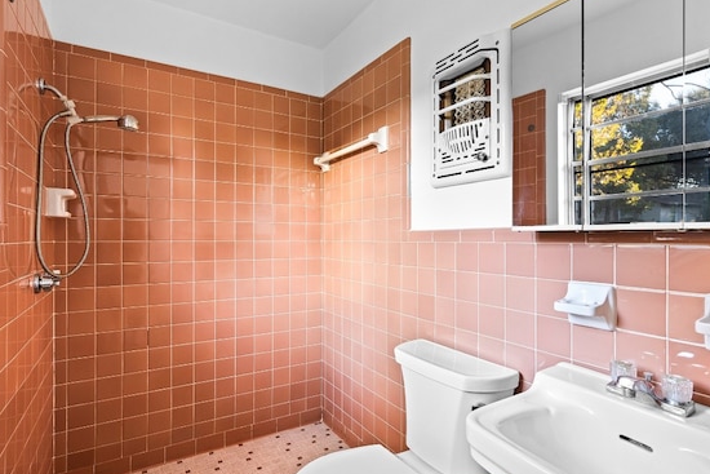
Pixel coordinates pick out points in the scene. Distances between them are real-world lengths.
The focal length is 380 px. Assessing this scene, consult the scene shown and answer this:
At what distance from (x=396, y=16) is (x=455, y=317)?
1411mm

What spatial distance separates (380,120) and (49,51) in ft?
4.94

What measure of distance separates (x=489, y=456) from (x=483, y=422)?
0.27 ft

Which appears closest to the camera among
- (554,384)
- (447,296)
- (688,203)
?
(688,203)

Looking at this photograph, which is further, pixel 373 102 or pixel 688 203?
pixel 373 102

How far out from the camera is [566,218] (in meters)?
1.11

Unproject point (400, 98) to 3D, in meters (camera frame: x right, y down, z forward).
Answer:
(0.21, -0.64, 1.78)

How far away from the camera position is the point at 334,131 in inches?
91.7

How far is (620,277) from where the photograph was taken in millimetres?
1017

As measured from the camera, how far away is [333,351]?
2.33 m

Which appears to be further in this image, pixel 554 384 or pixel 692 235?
pixel 554 384

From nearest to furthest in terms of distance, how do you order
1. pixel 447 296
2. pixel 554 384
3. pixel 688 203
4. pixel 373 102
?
1. pixel 688 203
2. pixel 554 384
3. pixel 447 296
4. pixel 373 102

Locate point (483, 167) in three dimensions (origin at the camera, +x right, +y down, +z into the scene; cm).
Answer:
(45, -24, 135)

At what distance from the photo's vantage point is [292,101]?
93.4 inches

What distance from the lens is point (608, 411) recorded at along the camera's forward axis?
3.10 ft

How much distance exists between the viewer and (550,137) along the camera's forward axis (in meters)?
1.17

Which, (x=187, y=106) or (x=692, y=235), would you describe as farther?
(x=187, y=106)

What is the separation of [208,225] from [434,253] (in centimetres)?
126

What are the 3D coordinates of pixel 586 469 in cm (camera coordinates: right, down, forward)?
(58, 58, 95)

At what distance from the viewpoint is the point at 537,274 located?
121 centimetres

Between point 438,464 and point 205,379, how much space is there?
4.51 ft

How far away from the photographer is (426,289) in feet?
5.37

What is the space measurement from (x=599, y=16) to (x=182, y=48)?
1.93 metres
